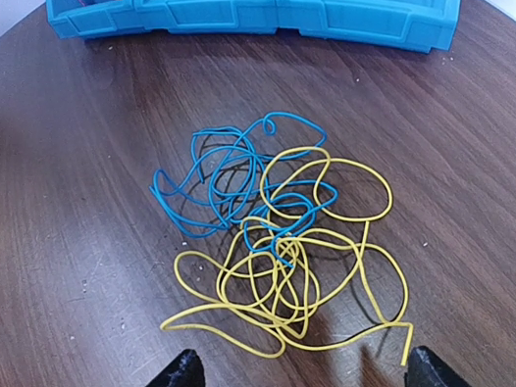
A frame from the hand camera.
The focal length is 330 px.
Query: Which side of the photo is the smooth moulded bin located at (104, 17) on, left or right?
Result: left
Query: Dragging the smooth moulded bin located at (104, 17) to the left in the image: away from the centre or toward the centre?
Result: away from the centre
